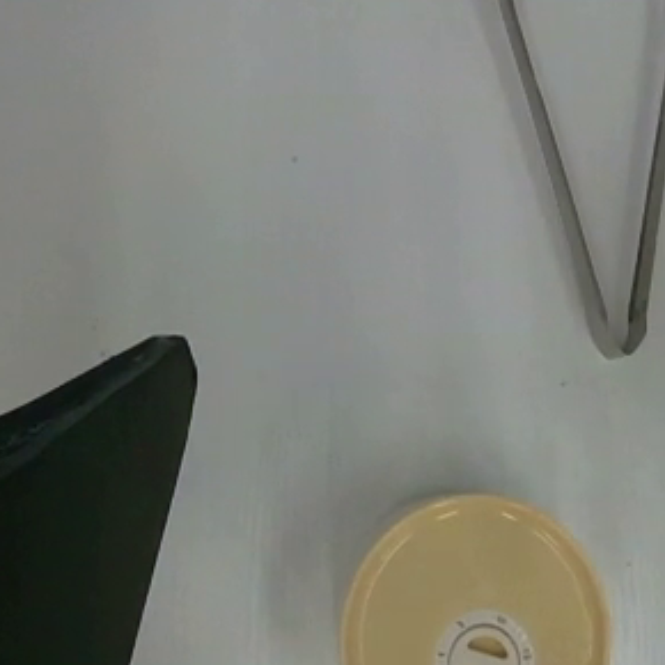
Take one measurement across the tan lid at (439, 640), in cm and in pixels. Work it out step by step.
True size ≈ 11.1 cm
Endpoints: (342, 640), (606, 640)
Size in pixels = 606 - 342 = 264 px
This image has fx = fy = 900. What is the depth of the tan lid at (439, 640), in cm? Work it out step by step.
Distance from the camera = focal length * true size / size in pixels = 900 * 11.1 / 264 = 37.8 cm
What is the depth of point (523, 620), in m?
0.377
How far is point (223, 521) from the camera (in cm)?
43.4
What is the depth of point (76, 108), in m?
0.477
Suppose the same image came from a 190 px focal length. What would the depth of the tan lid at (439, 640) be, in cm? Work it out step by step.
Distance from the camera = focal length * true size / size in pixels = 190 * 11.1 / 264 = 8.0 cm
